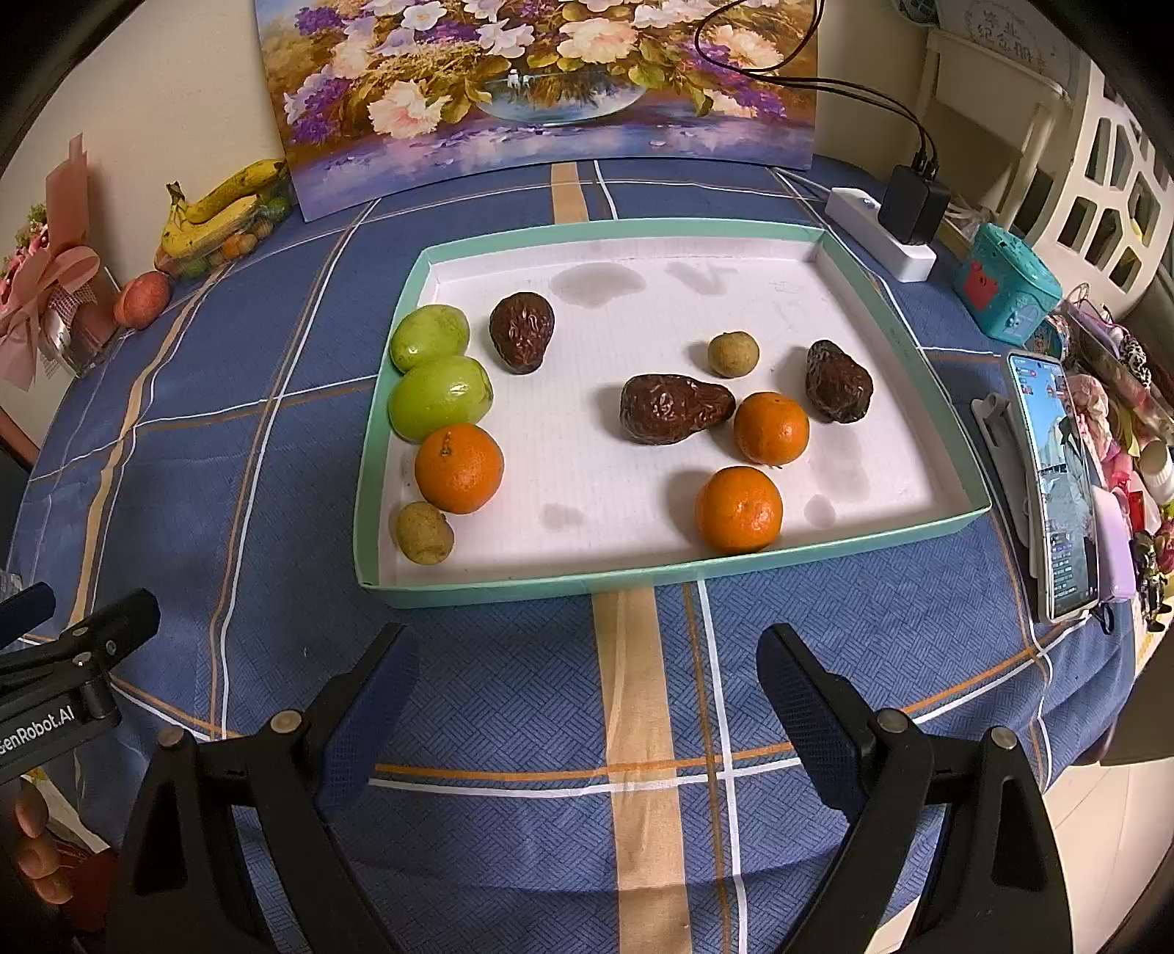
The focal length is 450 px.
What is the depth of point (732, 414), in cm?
21.3
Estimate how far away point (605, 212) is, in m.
0.300
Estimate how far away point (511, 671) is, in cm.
16.9
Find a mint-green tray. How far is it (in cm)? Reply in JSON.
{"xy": [368, 505], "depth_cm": 17.9}
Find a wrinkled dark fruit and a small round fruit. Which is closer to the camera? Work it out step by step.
Wrinkled dark fruit: at (662, 409), depth ≈ 18.7 cm
Small round fruit: at (739, 505), depth ≈ 16.3 cm
Depths: 16.3 < 18.7
Closer to the camera: small round fruit
